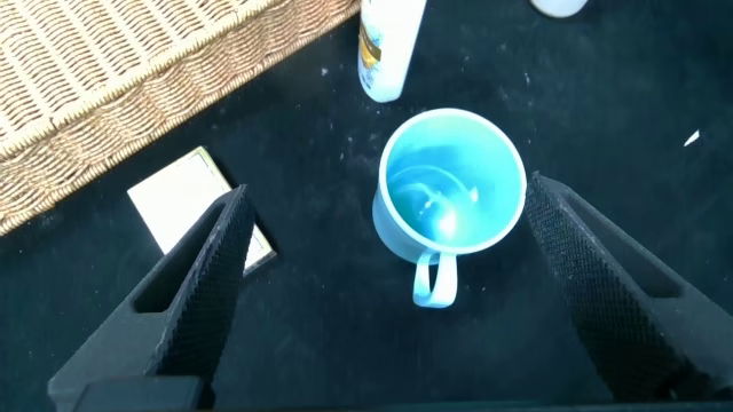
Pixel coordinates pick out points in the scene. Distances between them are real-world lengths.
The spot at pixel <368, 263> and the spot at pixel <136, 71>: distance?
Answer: 19.8 cm
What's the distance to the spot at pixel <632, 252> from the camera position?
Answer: 8.4 cm
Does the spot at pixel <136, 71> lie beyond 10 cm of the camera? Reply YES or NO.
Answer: YES
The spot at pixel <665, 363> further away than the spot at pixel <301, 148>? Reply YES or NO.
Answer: NO
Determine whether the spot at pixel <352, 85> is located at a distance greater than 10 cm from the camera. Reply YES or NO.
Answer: YES
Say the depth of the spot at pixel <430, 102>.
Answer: 30.8 cm
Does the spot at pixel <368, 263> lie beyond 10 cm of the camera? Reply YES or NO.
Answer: YES
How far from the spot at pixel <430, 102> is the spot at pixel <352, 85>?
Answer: 6.7 cm
